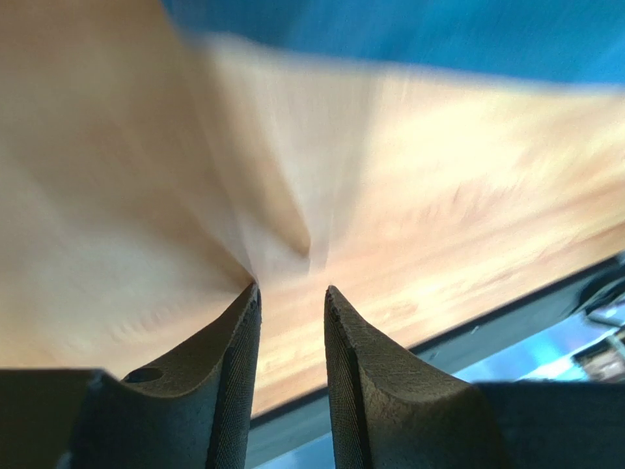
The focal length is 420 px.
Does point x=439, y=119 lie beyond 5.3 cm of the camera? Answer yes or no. yes
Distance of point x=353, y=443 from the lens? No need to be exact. 7 cm
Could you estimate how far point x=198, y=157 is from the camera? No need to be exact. 9 cm
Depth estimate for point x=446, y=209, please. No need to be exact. 17 cm
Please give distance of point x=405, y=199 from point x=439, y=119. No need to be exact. 3 cm
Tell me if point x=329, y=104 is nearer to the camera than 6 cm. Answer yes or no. no
